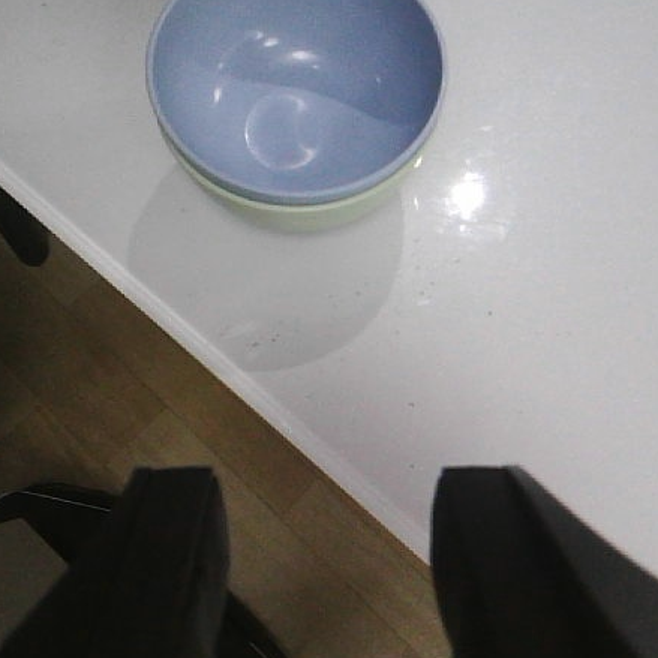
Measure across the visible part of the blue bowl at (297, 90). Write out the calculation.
True span ~ 12.9 cm
Opposite edges: (150, 93), (441, 93)
Apparent span = 441 - 150 = 291 px
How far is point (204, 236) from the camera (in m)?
0.381
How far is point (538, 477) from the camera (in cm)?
33.1
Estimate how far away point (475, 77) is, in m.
0.418
